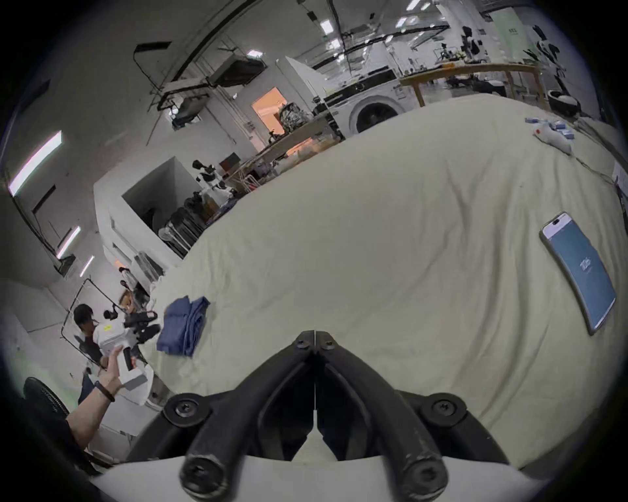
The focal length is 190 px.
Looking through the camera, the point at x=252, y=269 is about 44.2 cm away.
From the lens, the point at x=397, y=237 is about 26.1 cm away.
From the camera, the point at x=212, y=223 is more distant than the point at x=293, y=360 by 111.1 cm.
